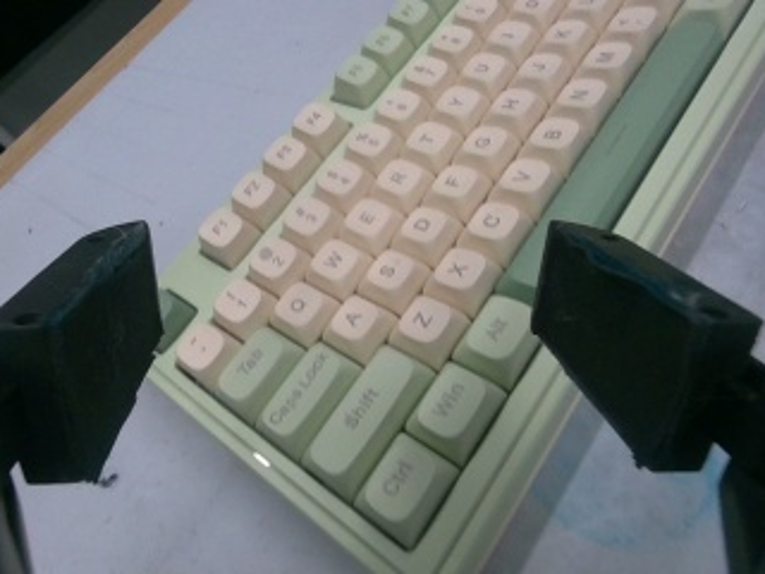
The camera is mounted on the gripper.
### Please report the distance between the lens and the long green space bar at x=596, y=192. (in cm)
Approx. 15.0 centimetres

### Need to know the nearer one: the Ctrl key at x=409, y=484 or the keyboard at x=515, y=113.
The Ctrl key

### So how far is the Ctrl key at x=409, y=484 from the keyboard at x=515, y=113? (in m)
Approx. 0.125 metres

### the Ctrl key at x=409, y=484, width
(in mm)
Approx. 17 millimetres

